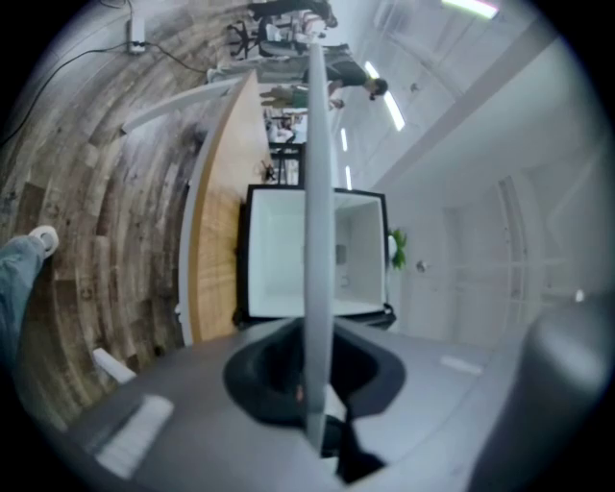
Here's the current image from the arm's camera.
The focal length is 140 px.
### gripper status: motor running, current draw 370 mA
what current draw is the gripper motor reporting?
The gripper motor is reporting 370 mA.

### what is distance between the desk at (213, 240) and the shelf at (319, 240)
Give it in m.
0.291 metres

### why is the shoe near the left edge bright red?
It isn't red, the shoe at the left edge is white.

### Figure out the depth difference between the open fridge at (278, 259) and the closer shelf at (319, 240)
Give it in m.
0.526 metres

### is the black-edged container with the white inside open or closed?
open

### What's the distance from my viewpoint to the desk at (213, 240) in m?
0.276 metres

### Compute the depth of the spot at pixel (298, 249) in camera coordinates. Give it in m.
0.611 metres

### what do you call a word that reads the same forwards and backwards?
It's called a palindrome, like 'level'.

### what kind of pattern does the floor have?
wood-plank grain

